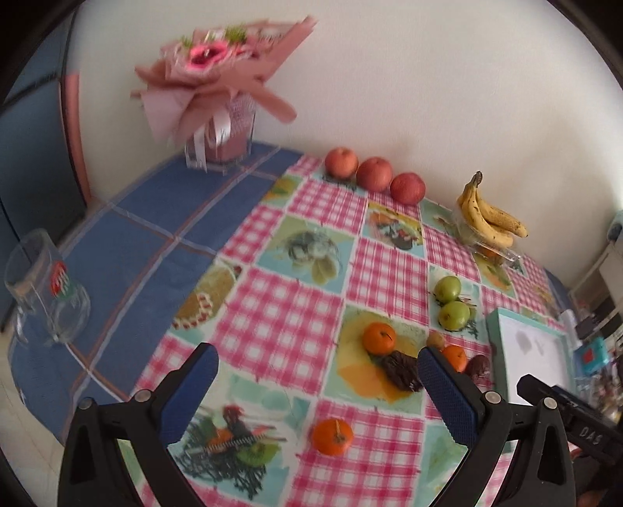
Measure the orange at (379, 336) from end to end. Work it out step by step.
True span ~ 3.5 cm
Edge pixels: (379, 322), (379, 355)
Span in the image = 355 - 322 = 33 px
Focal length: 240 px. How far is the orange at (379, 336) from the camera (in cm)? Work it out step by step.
Distance = focal length * true span / span in the image = 240 * 3.5 / 33 = 25.5 cm
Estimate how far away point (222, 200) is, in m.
0.363
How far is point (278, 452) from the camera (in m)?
0.167
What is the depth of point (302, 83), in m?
0.421
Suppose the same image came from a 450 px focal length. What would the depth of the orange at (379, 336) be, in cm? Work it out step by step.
Distance = focal length * true span / span in the image = 450 * 3.5 / 33 = 47.7 cm
